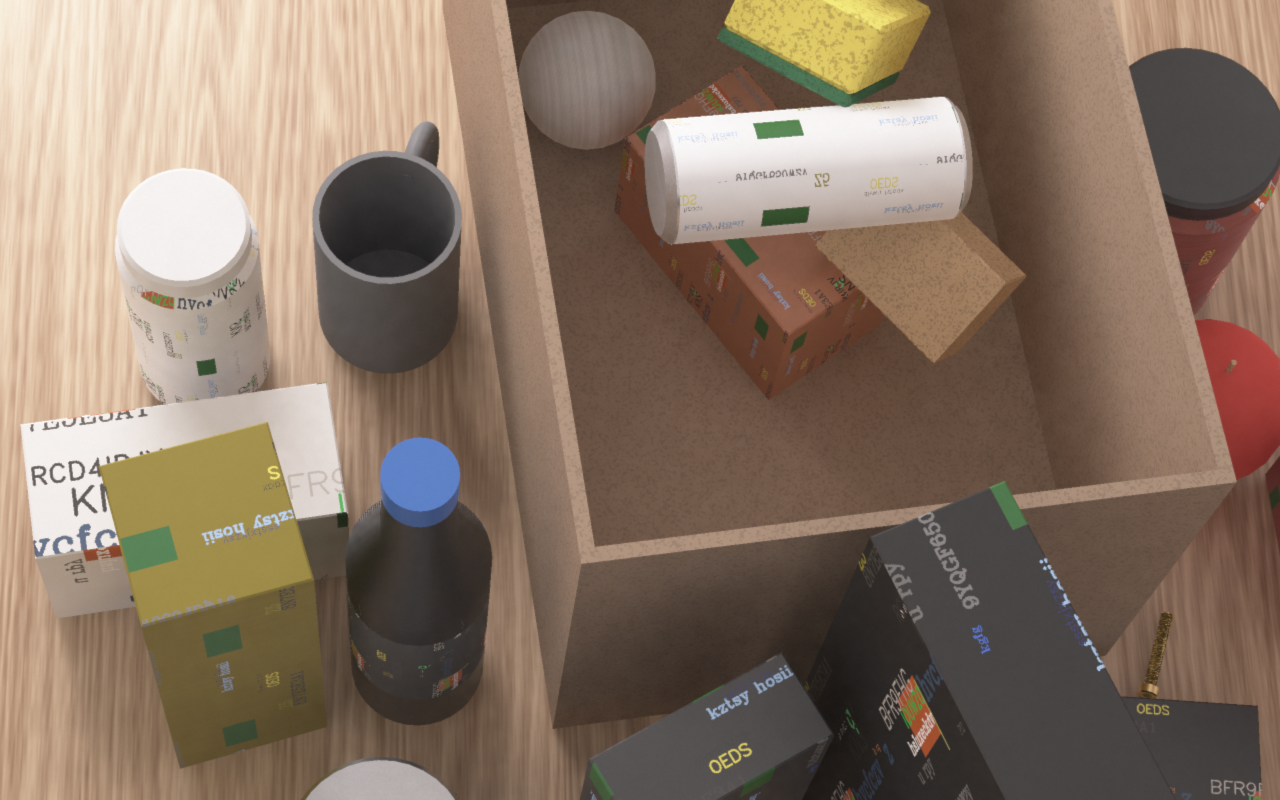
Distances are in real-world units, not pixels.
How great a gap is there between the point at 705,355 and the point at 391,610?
271mm

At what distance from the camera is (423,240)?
1311 millimetres

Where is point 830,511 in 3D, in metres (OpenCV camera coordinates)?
(0.089, 0.052, 1.296)

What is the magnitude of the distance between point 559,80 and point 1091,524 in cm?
36.3

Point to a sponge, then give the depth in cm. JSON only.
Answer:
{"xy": [828, 41], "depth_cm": 117.4}

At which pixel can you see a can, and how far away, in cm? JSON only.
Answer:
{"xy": [807, 170], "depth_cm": 116.1}

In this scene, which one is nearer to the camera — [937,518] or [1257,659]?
[937,518]

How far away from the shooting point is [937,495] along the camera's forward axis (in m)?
1.303

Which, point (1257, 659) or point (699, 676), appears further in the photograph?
point (1257, 659)

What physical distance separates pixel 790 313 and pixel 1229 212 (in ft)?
0.659

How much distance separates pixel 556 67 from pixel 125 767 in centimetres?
38.2

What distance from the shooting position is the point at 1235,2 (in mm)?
1429

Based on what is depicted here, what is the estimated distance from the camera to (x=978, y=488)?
4.286 ft

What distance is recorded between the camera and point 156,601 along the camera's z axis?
3.439 ft

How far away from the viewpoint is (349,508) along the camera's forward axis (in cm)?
128.1

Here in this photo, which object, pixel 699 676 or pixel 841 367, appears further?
pixel 841 367

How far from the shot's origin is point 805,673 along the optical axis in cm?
122.9

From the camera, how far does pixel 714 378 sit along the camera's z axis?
1.318 metres

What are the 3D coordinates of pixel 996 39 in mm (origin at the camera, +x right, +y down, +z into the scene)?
(171, -173, 1321)
